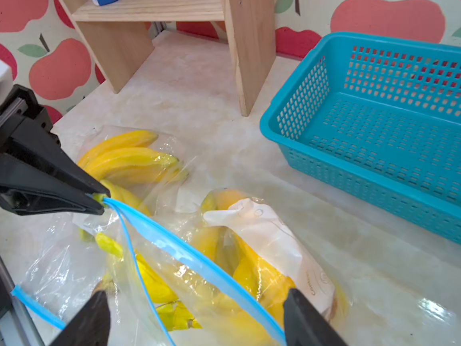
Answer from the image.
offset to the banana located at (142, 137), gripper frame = left: 103 millimetres; down: 117 millimetres; forward: 412 millimetres
